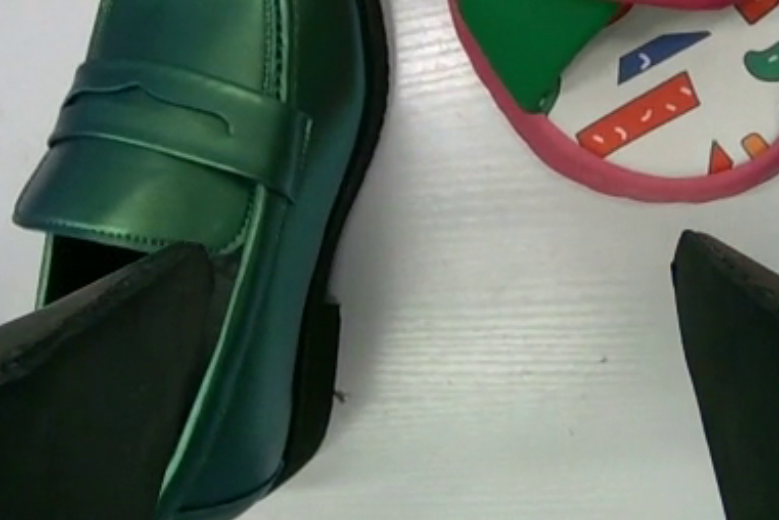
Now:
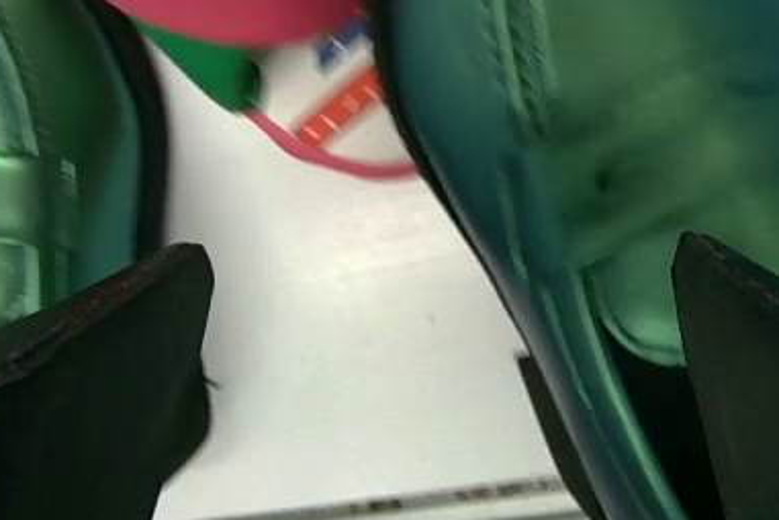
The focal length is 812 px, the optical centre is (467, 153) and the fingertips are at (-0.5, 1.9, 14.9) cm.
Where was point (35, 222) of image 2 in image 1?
[271, 163]
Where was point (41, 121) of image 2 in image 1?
[294, 74]
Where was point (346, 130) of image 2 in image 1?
[627, 140]
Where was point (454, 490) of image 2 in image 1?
out of view
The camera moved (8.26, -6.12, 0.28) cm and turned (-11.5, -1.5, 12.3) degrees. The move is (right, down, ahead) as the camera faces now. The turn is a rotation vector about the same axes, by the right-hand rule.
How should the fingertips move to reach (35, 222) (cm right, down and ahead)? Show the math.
Match in image 1: (271, 163)
Lens distortion: small
With the camera's turn undone = (271, 163) rotated by (11.5, 1.5, -12.3) degrees = (280, 40)
Disparity in x = 280 - 35 = 245 px
Pixels from centre = 280 - 467 = -187 px
Depth = (focal length * move right - pixels from centre * move ahead) / disparity = (812 * 8.26 - (-187) * 0.28) / 245 = (6707.12 - (-52.36)) / 245 = 6759.48 / 245 = 27.6 cm
Right of the camera = (x - centre x) * depth / focal length = (35 - 467) * 27.6 / 812 = -14.7 cm
Down from the camera = (y - centre y) * depth / focal length = (222 - 153) * 27.6 / 812 = 2.3 cm
Offset = (right, down, depth) - fingertips = (-14.7, 2.3, 27.6) - (-0.5, 1.9, 14.9) = (-14.2, 0.4, 12.7) cm
Would closing now pinch that exact spot? no
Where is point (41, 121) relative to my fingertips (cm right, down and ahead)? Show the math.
Match in image 1: (294, 74)
Lens distortion: small
With the camera's turn undone = (294, 74) rotated by (11.5, 1.5, -12.3) degrees = (279, -55)
Disparity in x = 279 - 41 = 238 px
Pixels from centre = 279 - 467 = -188 px
Depth = (focal length * move right - pixels from centre * move ahead) / disparity = (812 * 8.26 - (-188) * 0.28) / 238 = (6707.12 - (-52.64)) / 238 = 6759.76 / 238 = 28.4 cm
Right of the camera ~ -15.1 cm
Down from the camera ~ -1.1 cm
Offset = (right, down, depth) - fingertips = (-15.1, -1.1, 28.4) - (-0.5, 1.9, 14.9) = (-14.6, -3.0, 13.5) cm
Would closing now pinch that exact spot? no
